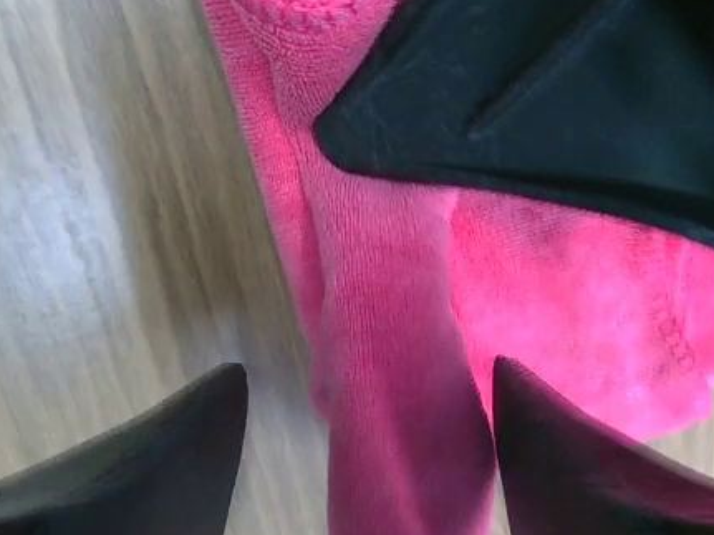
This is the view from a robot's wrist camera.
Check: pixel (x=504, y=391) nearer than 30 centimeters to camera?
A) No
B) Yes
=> B
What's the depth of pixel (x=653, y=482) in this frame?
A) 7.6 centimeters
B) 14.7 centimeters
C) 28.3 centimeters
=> A
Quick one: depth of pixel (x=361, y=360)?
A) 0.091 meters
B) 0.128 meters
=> B
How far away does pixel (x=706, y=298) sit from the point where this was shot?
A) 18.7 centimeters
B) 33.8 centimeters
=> A
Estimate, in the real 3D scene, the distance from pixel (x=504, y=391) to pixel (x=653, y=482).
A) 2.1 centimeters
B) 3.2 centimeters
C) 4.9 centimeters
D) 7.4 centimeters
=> C
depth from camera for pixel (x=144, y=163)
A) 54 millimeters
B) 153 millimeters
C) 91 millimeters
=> B
